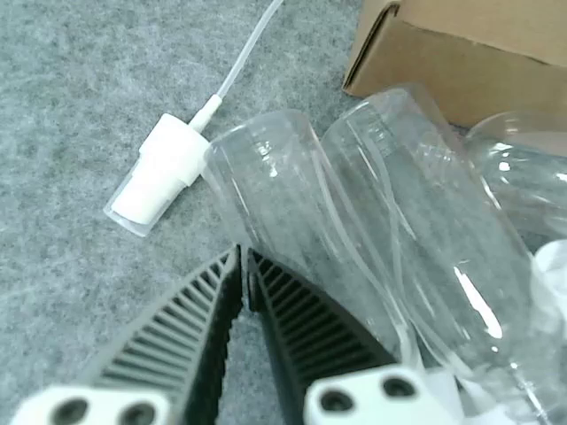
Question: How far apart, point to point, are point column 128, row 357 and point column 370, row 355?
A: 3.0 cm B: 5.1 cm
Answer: B

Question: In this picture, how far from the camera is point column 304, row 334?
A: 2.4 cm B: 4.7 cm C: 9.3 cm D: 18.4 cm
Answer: C

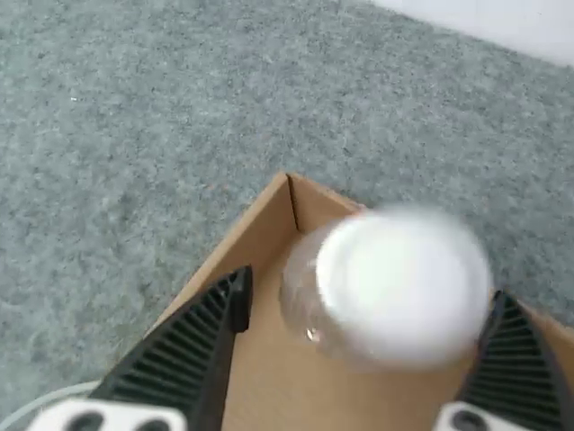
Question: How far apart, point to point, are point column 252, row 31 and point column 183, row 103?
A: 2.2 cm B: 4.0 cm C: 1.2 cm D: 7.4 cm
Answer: D

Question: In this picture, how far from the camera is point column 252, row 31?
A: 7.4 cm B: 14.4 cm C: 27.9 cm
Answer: C

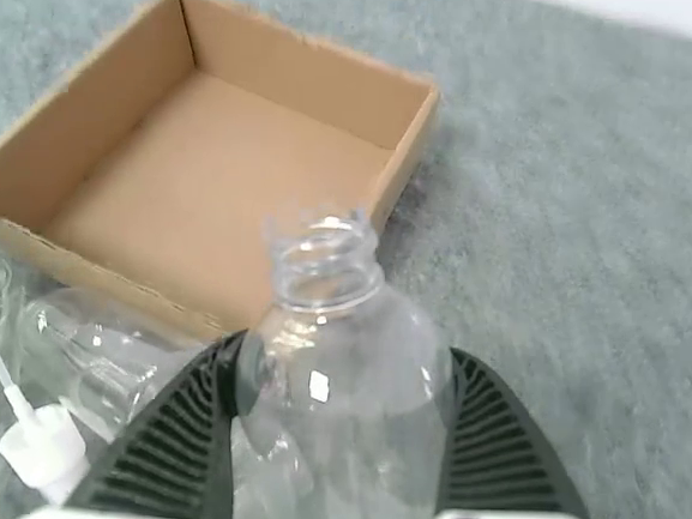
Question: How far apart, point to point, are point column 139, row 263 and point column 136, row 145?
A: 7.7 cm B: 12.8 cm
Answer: A

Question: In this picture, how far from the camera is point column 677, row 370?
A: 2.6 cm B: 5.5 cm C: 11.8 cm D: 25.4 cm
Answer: D

